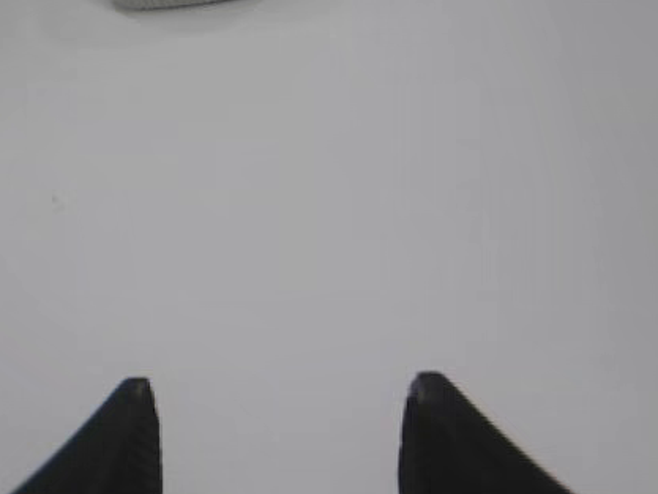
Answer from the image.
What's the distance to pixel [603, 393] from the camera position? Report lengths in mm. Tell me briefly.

Roughly 358 mm.

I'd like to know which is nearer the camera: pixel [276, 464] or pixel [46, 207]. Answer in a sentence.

Pixel [276, 464] is the nearer one.

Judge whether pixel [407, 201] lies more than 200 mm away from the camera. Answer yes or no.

Yes

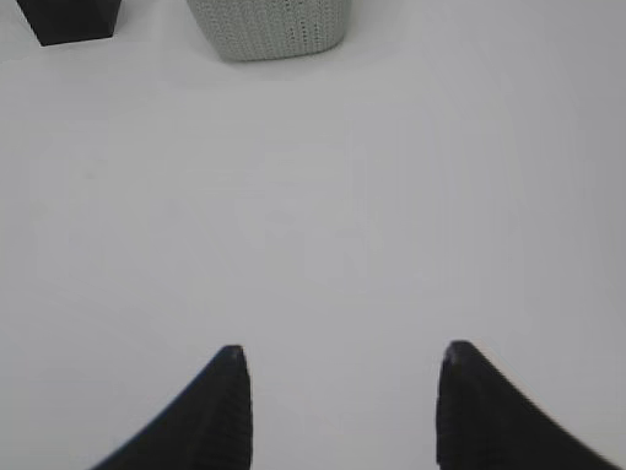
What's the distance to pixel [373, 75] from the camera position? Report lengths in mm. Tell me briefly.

Roughly 524 mm.

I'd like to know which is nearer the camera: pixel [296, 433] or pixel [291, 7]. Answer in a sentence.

Pixel [296, 433] is the nearer one.

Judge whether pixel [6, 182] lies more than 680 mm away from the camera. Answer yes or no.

No

